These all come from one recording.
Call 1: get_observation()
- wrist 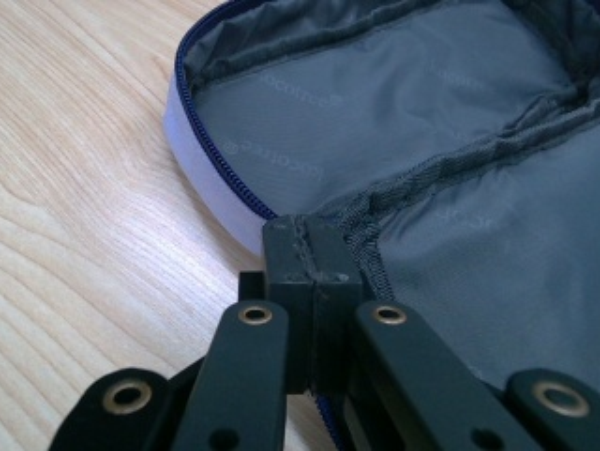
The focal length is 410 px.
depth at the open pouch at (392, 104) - 8.0in
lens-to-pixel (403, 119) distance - 7.9in
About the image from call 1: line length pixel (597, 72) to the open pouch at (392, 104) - 4.0in
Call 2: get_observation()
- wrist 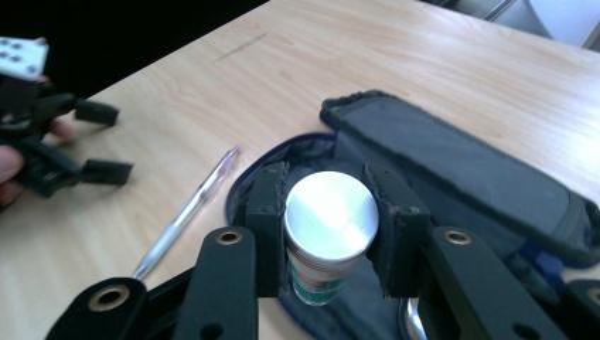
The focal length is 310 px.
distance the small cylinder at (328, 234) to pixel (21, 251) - 12.4in
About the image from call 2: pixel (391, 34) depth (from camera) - 16.0in
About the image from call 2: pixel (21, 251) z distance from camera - 10.5in
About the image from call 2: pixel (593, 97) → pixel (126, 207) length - 18.2in
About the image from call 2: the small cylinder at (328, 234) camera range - 3.2in
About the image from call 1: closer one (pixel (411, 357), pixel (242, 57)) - Pixel (411, 357)
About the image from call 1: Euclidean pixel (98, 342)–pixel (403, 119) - 6.5in
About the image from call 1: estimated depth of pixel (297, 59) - 8.0in
